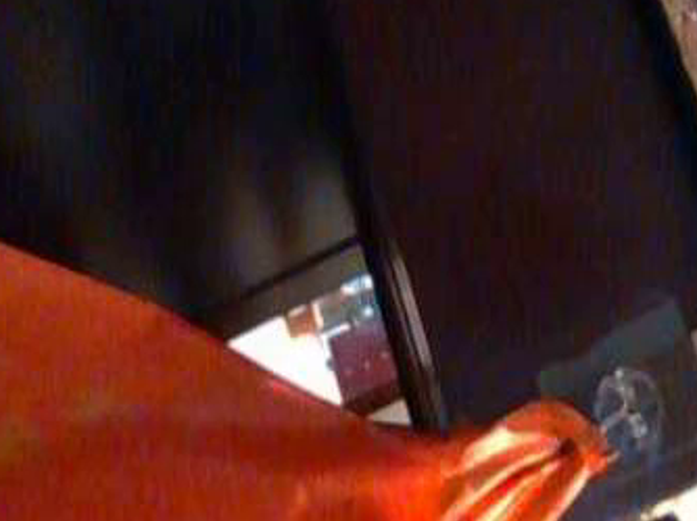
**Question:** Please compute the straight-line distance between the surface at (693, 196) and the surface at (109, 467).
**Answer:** ~230 millimeters.

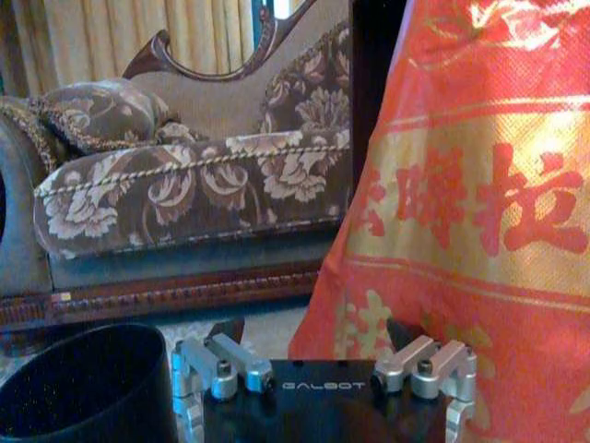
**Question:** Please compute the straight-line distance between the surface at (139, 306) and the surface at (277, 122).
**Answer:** ~856 millimeters.

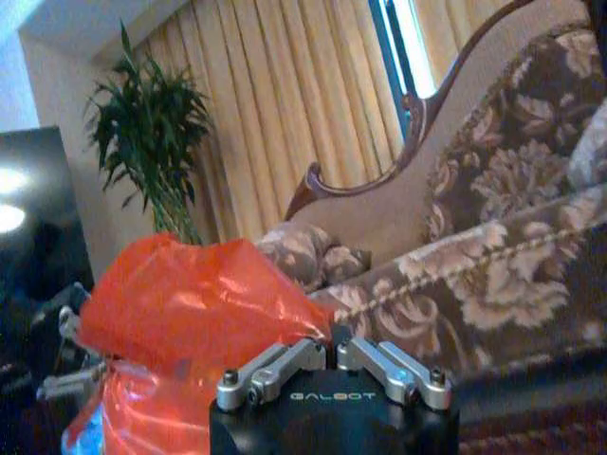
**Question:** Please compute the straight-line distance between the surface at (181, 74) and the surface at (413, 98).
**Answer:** ~1477 millimeters.

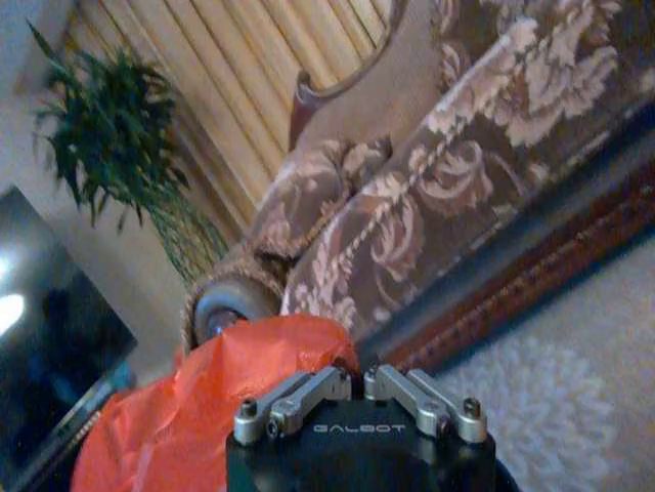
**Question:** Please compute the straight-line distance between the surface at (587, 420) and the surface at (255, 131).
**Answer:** ~2251 millimeters.

